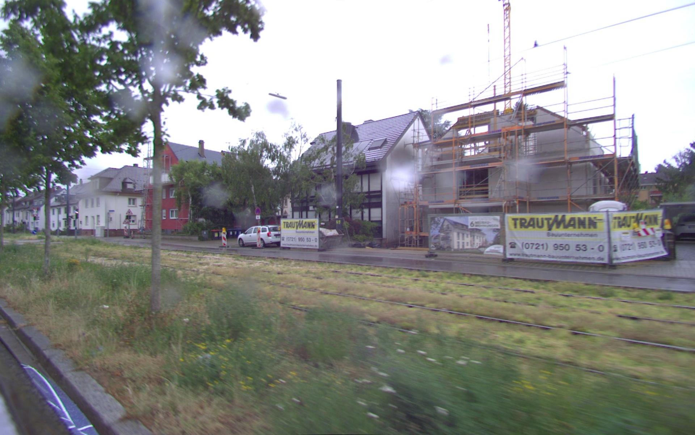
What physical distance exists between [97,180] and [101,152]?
5948cm

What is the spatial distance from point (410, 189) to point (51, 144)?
23813mm

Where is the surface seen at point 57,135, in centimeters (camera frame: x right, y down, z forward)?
(-653, -181, 829)

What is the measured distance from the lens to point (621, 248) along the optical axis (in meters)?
12.6

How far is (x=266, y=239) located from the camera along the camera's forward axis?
25.3 metres

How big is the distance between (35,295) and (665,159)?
290 feet

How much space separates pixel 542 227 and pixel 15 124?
16.3 meters

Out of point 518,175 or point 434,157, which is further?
point 434,157

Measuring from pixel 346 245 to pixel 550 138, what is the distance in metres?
14.0

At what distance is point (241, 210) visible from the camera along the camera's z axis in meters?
41.4

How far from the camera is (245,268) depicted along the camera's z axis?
40.7 ft

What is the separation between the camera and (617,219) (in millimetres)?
12549

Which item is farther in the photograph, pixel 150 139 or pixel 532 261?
pixel 532 261

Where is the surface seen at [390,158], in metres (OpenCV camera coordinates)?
(3.93, -4.59, 29.34)

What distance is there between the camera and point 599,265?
42.5 feet

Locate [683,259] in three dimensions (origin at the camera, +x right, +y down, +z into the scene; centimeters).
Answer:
(1291, 158, 1366)

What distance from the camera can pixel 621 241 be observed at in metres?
12.7

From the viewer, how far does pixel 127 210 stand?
5838 cm

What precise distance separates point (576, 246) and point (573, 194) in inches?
321

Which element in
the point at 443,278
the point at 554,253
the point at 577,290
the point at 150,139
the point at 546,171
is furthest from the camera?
the point at 546,171

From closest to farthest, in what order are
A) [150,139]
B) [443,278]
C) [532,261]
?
[150,139]
[443,278]
[532,261]

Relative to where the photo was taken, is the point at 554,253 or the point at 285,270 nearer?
the point at 285,270

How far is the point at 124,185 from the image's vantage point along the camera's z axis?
58.8 m
